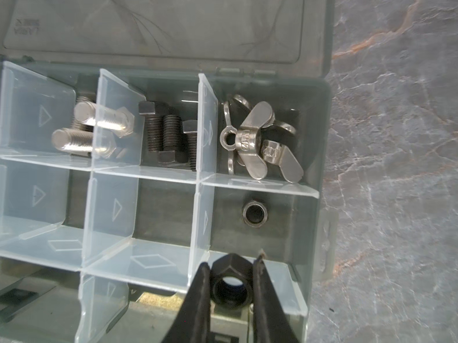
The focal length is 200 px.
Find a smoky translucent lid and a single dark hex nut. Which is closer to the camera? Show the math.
Smoky translucent lid: pixel (155, 24), depth ≈ 18.5 cm
Single dark hex nut: pixel (255, 215), depth ≈ 16.3 cm
Depths: 16.3 < 18.5
Closer: single dark hex nut
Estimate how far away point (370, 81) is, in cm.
16.5
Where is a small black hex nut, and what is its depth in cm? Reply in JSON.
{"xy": [229, 284], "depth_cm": 9.2}
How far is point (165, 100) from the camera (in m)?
0.175
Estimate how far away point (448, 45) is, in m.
0.159
